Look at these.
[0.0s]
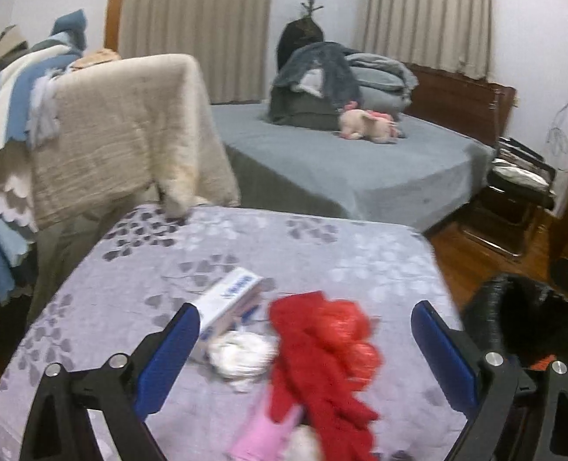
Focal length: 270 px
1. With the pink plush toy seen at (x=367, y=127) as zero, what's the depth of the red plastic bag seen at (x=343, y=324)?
-95.1 cm
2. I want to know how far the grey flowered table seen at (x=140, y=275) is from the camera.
34.2 cm
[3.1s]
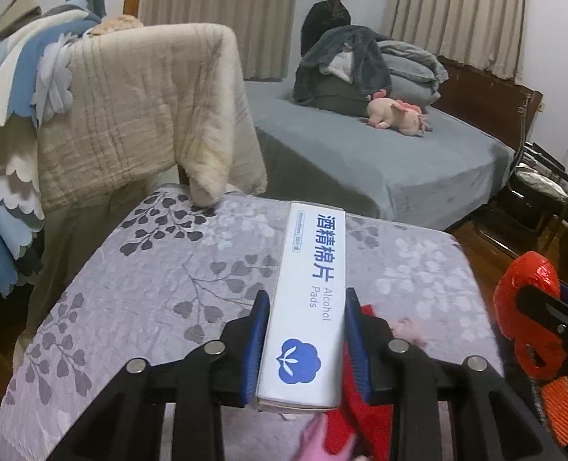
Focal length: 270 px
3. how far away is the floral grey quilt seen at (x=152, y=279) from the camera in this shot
30.5 cm
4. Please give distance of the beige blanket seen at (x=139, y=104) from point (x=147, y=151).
8.9 cm
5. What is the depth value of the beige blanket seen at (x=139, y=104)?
35.2 cm
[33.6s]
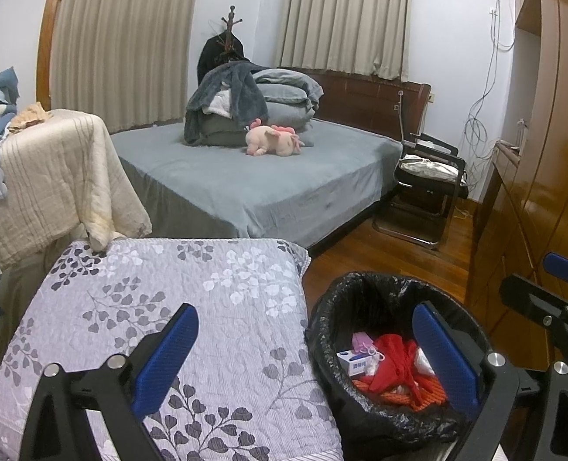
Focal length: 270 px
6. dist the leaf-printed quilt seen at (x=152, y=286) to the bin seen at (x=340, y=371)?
37.0 cm
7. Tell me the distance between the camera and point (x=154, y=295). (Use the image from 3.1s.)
28.8 cm
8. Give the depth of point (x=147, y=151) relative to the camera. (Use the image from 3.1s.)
41.4 cm
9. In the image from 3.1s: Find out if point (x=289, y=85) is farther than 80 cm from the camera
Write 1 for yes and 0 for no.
1
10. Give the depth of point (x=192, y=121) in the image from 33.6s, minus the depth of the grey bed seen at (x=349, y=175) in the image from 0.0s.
71.2 cm
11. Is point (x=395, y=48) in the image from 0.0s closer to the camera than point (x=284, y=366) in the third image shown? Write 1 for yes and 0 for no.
0
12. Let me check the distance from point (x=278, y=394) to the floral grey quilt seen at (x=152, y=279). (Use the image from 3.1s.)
27.7 cm
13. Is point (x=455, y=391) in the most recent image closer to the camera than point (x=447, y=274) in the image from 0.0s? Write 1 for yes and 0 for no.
1
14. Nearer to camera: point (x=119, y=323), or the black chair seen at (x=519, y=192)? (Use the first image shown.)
point (x=119, y=323)
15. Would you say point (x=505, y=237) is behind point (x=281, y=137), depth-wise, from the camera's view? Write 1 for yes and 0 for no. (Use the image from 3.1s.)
1
